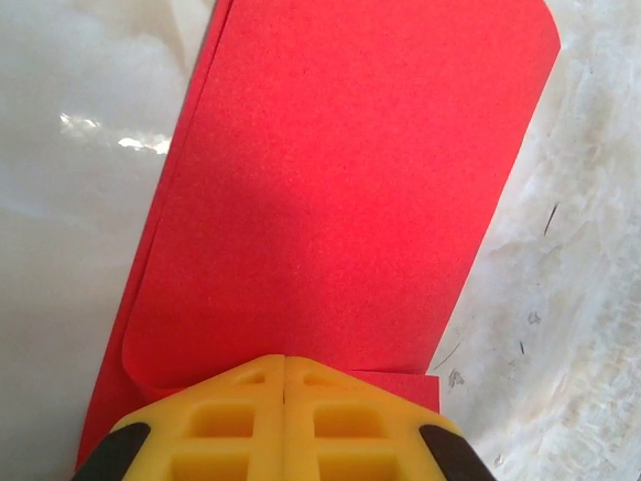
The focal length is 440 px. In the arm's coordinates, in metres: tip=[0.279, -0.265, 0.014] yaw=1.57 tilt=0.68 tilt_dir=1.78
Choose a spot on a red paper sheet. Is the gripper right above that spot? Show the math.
Red paper sheet: pixel (366, 90)
Where the gripper would land: (281, 375)
Offset right in the image ≈ 0.020 m
Offset up in the image ≈ 0.059 m
Image right, in the arm's axes = (cos(yaw), sin(yaw)) = (cos(1.57), sin(1.57)) = (0.001, 1.000)
Image up, in the arm's axes = (-sin(yaw), cos(yaw)) = (-1.000, 0.001)
Move = offset right × image right + offset up × image up = 0.020 × (0.001, 1.000) + 0.059 × (-1.000, 0.001) = (-0.059, 0.020) m
Target = tip + move = (0.279, -0.265) + (-0.059, 0.020) = (0.220, -0.245) m
Length of the move = √((-0.059)² + 0.020²) = 0.062 m
Lined up (within 0.02 m)? 0.062 ≥ 0.02, so no
